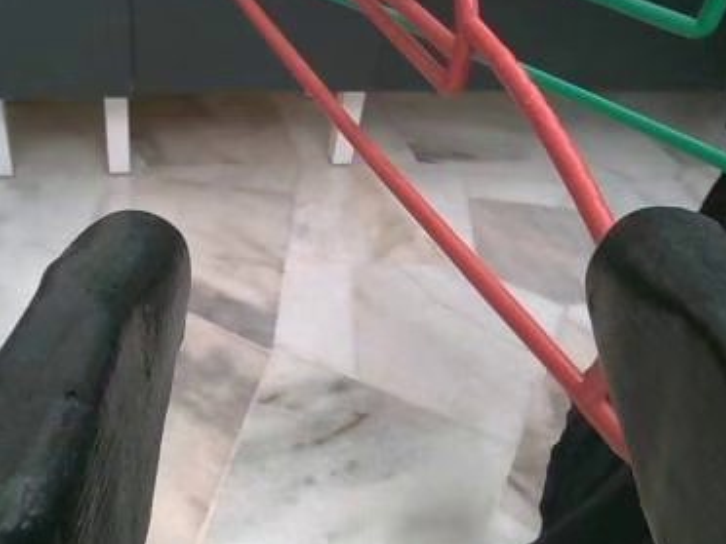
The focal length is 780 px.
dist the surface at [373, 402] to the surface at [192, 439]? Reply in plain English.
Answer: My estimate is 23.6 centimetres.
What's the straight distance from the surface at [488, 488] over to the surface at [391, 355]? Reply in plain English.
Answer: ~22.0 centimetres
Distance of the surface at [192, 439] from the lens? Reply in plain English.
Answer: That's 93.8 centimetres.
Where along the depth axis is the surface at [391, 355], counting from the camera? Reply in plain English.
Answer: The camera is 108.3 centimetres from the surface at [391, 355].
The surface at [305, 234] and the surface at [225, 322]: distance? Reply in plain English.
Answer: Roughly 22.6 centimetres in a straight line.
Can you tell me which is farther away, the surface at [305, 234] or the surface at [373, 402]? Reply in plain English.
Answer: the surface at [305, 234]
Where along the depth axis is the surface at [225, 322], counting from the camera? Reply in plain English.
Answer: Around 107.7 centimetres.
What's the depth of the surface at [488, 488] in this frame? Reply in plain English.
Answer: That's 96.6 centimetres.
